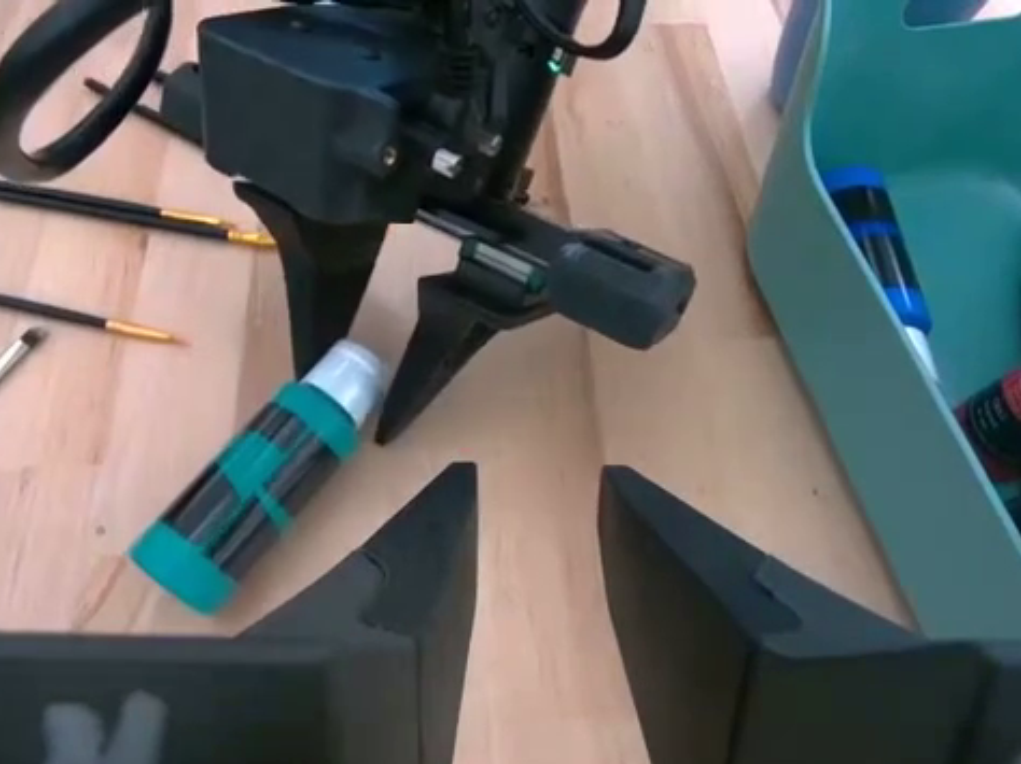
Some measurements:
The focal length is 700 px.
Q1. Length of the green paint bottle at (x=225, y=519) (longest side), in cm? Just the number.
A1. 9.8

Q2. To pick up the green paint bottle at (x=225, y=519), how wide is it across, in cm? Just the number.
A2. 3.0

Q3. I need to know which of the teal bin and the green paint bottle at (x=225, y=519) is farther from the camera.
A3. teal bin

